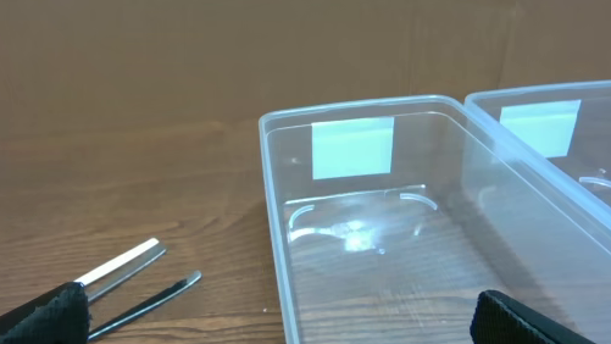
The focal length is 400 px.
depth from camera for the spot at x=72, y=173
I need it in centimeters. 48.3 centimeters
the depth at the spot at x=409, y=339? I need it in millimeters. 275 millimeters
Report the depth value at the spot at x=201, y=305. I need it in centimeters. 30.3 centimeters
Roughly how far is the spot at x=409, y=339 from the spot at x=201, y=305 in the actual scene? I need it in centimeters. 15.3 centimeters
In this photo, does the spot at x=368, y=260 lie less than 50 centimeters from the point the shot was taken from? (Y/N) Y
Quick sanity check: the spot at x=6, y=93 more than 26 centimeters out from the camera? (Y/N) Y
